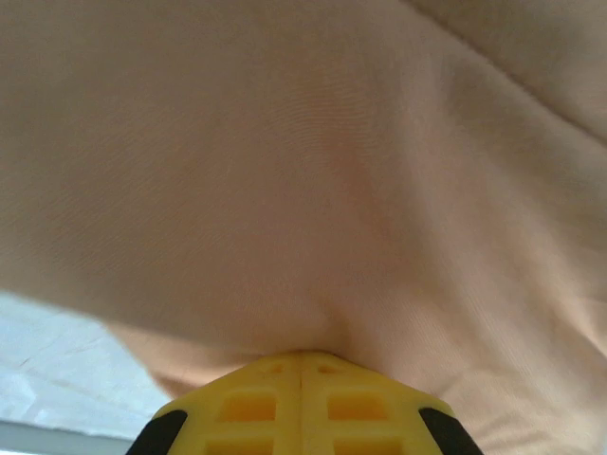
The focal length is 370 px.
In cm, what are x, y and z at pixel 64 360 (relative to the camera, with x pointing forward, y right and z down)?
(9.3, -5.9, 3.3)

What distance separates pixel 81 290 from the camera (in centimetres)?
7.4

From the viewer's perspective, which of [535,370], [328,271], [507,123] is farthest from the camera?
[535,370]

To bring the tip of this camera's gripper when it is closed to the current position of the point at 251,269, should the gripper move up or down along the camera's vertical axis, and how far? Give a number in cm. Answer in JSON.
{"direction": "up", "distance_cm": 2.7}

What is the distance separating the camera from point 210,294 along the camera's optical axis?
76mm

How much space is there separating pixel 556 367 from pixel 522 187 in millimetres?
67

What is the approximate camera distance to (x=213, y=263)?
70 millimetres

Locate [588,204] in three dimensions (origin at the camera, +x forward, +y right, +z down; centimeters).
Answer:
(6.4, 5.0, -0.4)

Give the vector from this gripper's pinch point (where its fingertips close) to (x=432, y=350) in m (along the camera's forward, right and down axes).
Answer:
(0.001, 0.033, -0.004)

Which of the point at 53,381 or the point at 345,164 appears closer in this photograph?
the point at 345,164

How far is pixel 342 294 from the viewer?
79 millimetres

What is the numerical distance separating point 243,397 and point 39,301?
4.7cm

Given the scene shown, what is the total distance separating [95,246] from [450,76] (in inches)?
2.50

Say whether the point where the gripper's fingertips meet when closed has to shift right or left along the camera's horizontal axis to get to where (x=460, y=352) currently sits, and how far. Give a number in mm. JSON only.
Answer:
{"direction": "right", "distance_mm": 41}

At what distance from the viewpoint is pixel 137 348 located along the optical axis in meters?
0.089

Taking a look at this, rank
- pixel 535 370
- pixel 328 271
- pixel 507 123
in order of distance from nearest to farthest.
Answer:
pixel 507 123 < pixel 328 271 < pixel 535 370

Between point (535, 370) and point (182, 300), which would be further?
point (535, 370)

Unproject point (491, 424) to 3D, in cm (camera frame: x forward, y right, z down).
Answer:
(11.7, 6.2, 6.2)

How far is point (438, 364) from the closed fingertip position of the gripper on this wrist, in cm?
3.6

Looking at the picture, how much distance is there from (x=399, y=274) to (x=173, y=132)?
0.051m

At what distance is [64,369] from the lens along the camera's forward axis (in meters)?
0.096

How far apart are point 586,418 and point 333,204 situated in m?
0.118

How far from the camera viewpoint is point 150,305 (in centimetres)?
7.8

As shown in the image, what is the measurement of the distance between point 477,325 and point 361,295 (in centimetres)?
3.1

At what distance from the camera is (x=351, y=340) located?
0.086 metres

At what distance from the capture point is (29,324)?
0.269 ft

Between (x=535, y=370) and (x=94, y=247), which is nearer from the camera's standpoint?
(x=94, y=247)
